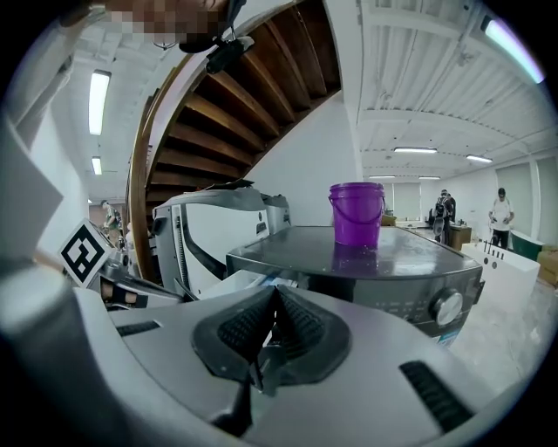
From where this photo was taken, how far away is the spot at x=285, y=117 in m?
1.38 m

Distance between the spot at x=282, y=188 and the spot at x=392, y=148 please
Answer in m.
3.63 m

Estimate, in the real 3D scene, the distance from the washing machine located at x=393, y=267 to the spot at x=398, y=192. Answer in m. Not visible? Then just say 'absent'.
7.04 m

Give the pixel coordinates of a purple bucket. Not visible? Then just say 'absent'.
x=355, y=212

